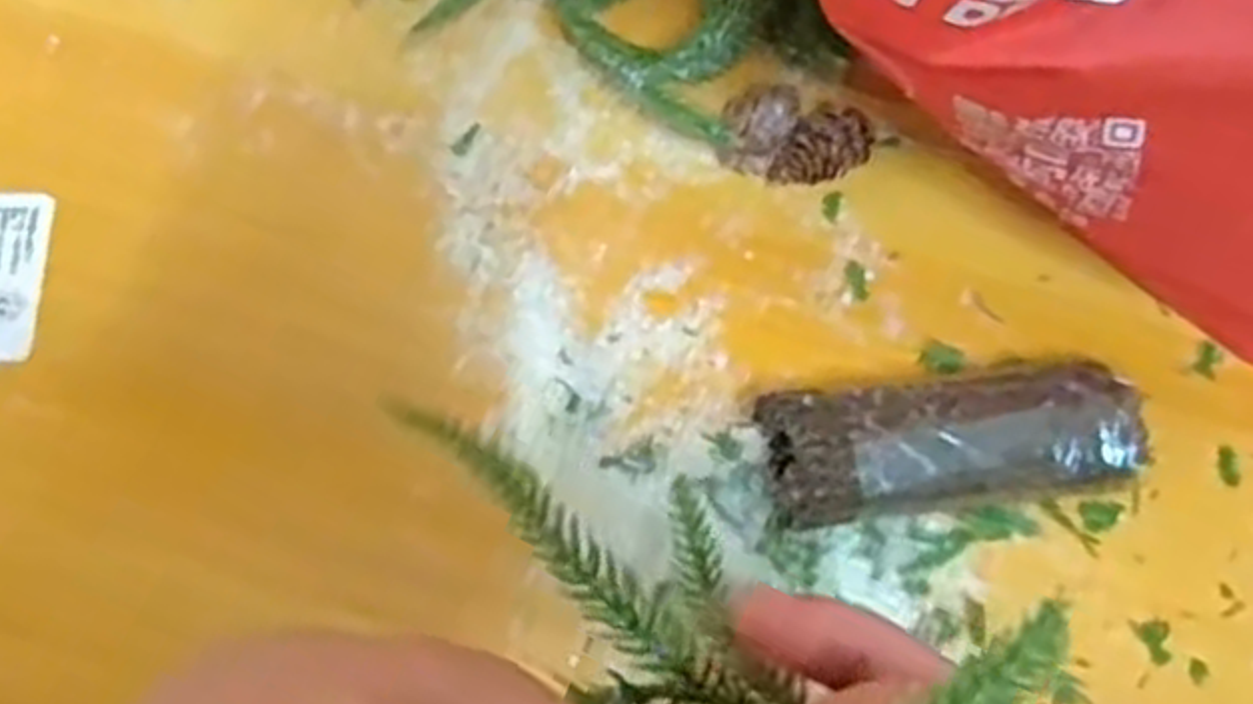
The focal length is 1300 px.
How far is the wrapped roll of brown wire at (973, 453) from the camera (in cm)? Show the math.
Endpoints: (766, 463), (1142, 412)
True size ≈ 11.1 cm
Apparent size = √((1142 - 766)² + (463 - 412)²) = 379 px
Depth = focal length × true size / apparent size = 1300 × 11.1 / 379 = 38.1 cm
